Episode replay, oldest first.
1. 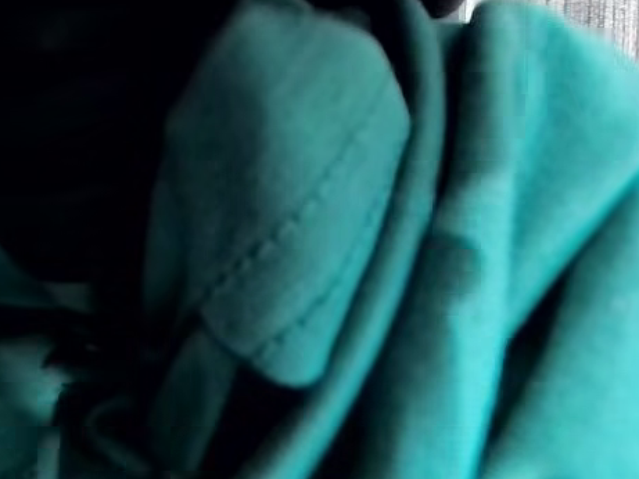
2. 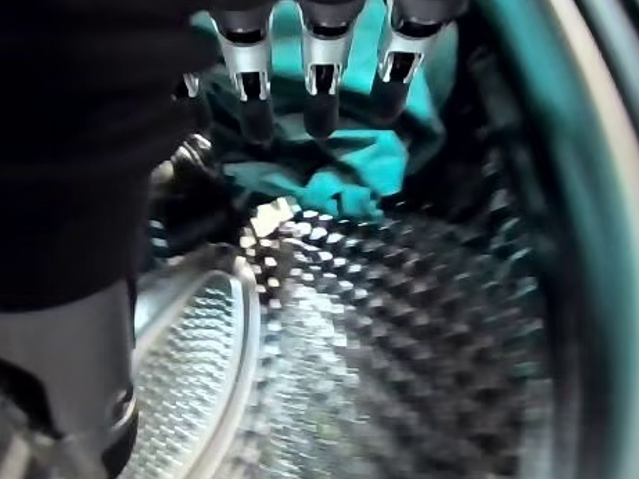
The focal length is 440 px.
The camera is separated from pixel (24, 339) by 6 cm.
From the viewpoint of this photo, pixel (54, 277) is 6 cm away.
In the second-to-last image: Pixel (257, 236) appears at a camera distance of 5 cm.
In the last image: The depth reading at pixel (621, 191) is 14 cm.
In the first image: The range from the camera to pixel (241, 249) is 5 cm.
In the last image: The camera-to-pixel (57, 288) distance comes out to 6 cm.
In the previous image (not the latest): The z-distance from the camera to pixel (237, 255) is 5 cm.
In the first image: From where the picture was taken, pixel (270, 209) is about 5 cm away.
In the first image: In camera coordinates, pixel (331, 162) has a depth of 5 cm.
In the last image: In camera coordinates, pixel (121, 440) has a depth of 9 cm.
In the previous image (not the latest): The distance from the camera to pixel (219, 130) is 5 cm.
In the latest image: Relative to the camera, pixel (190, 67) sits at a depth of 6 cm.
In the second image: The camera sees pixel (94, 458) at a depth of 8 cm.
